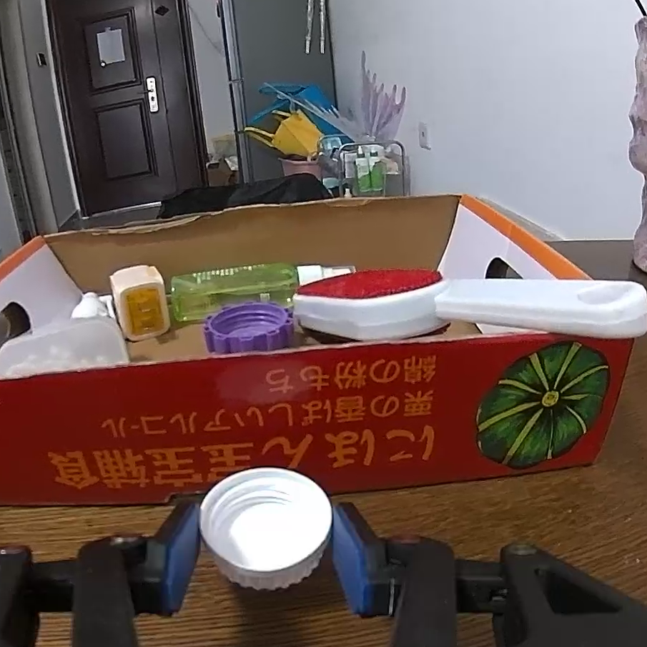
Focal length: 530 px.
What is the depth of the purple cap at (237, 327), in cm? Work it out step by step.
True size ≈ 5.3 cm
Opposite edges: (203, 330), (294, 324)
Size in pixels = √((294 - 203)² + (330 - 324)²) = 91 px
Depth = focal length × true size / size in pixels = 530 × 5.3 / 91 = 30.9 cm
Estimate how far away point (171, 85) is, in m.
3.844
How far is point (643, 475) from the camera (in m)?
0.195
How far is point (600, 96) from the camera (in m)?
0.712
